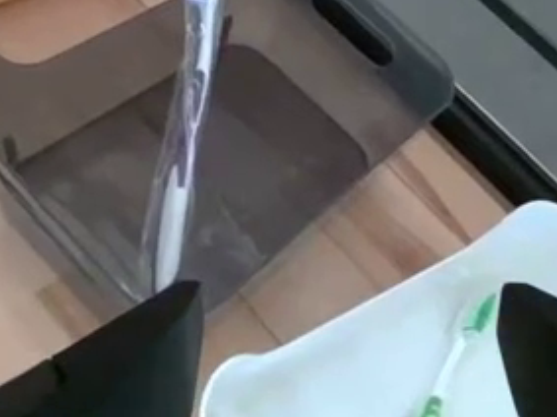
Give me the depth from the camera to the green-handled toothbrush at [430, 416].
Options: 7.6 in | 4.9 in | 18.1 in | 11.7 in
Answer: 11.7 in
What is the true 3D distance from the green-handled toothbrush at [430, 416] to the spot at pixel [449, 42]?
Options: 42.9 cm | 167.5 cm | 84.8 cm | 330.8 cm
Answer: 167.5 cm
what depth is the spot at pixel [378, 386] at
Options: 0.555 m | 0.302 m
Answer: 0.302 m
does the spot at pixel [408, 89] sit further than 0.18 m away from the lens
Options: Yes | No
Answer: Yes
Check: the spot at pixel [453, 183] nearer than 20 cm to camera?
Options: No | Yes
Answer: No
